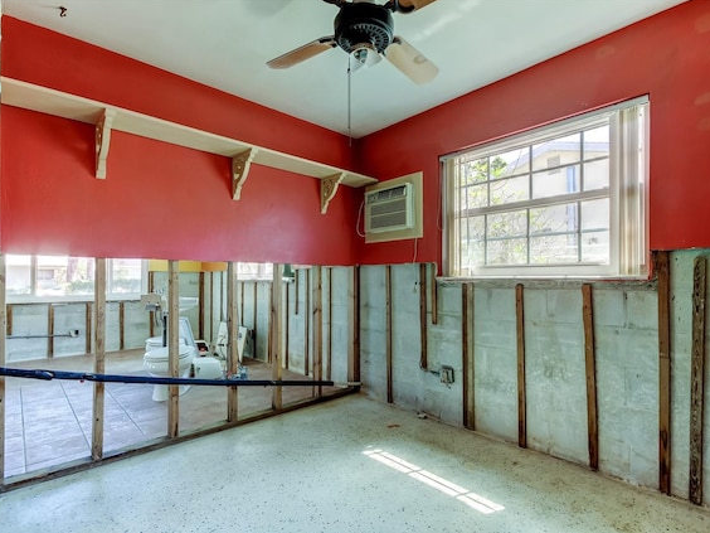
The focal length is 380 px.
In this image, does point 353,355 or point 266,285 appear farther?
point 266,285

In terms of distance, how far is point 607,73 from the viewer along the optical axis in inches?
92.3

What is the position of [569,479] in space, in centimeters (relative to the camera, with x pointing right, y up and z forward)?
(133, -132, 231)

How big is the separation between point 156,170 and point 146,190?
166 mm

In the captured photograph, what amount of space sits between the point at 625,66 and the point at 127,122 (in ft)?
10.3

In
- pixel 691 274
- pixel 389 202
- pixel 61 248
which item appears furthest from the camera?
pixel 389 202

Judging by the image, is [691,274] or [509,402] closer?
[691,274]

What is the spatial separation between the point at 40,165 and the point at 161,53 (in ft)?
3.44

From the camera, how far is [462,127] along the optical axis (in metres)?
3.11

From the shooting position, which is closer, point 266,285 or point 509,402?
point 509,402

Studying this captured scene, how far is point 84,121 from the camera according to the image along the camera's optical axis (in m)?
2.44

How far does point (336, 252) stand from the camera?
153 inches

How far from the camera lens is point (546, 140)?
272cm

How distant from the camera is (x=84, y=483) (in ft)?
7.58

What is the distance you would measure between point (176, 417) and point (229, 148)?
208 centimetres

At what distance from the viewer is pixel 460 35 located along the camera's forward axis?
7.65 feet

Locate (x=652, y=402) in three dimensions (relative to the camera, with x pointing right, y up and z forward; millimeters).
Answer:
(1740, -795, 2165)

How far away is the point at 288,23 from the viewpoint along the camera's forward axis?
2.25 metres

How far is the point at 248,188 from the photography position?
127 inches

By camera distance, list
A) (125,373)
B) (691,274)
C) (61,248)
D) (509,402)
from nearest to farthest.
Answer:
1. (691,274)
2. (61,248)
3. (509,402)
4. (125,373)

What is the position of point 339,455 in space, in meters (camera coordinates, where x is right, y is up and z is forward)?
(-0.11, -1.33, 2.66)

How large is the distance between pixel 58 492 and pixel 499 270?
3193mm

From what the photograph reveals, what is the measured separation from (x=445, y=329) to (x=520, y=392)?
758 millimetres
